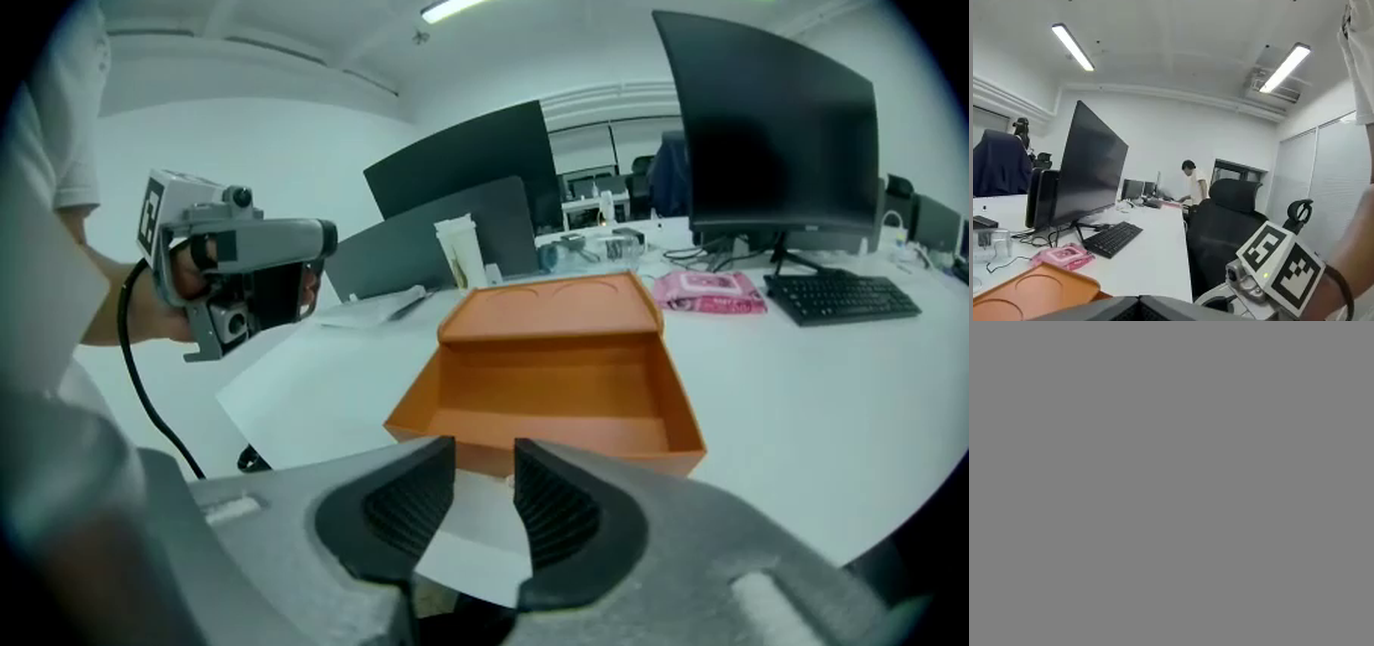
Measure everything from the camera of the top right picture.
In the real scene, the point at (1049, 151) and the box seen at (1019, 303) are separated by 4.60 m, point to point.
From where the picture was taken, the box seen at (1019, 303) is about 0.16 m away.
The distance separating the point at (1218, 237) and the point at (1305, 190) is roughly 2.30 m.
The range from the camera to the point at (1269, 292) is 0.14 m.
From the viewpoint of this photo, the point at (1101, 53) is 3.55 m away.
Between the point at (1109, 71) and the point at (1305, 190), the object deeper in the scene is the point at (1109, 71).
